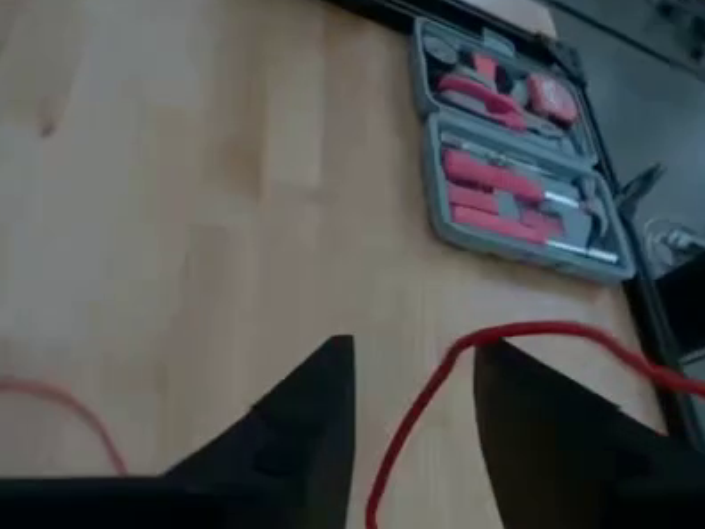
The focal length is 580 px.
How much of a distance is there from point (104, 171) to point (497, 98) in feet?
1.19

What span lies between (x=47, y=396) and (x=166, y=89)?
22.2 centimetres

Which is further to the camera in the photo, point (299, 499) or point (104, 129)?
point (104, 129)

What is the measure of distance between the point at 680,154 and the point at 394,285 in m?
2.60

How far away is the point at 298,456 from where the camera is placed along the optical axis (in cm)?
6.1

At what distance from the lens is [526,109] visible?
0.57 metres

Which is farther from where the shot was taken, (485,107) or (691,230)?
(691,230)

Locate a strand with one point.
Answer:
(419, 408)

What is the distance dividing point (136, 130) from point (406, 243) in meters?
0.20

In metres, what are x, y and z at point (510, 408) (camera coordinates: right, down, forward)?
(0.023, 0.021, 0.084)

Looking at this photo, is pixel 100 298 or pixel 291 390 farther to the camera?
pixel 100 298

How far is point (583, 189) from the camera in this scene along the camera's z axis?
541mm

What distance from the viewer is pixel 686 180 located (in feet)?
7.93

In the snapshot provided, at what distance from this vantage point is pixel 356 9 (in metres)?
0.54

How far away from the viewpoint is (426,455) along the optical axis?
350 mm

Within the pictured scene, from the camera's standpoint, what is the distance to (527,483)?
0.08 metres

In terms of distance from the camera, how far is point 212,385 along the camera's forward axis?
0.31 meters

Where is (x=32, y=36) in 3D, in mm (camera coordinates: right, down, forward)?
(-207, -148, 373)
